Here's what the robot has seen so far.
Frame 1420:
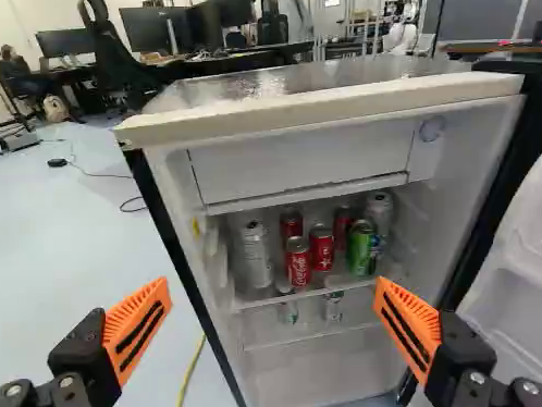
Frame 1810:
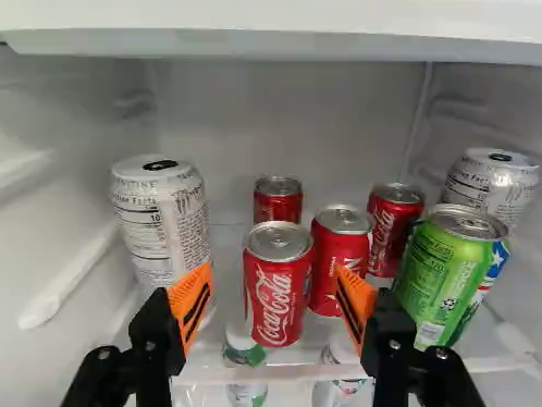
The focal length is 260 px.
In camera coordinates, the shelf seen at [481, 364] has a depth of 211 mm.
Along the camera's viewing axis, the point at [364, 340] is 126 mm out.
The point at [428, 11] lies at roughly 108 mm from the camera.
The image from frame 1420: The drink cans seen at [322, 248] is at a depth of 563 mm.
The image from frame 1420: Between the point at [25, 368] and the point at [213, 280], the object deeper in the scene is the point at [25, 368].
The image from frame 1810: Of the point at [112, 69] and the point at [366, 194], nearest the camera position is the point at [112, 69].
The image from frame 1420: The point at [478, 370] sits 103 mm from the camera.
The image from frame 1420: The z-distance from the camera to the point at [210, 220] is 491 mm.
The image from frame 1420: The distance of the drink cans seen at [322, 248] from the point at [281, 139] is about 292 mm.
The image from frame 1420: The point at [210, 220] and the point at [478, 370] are 440 mm apart.
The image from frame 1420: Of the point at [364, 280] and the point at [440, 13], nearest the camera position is the point at [364, 280].
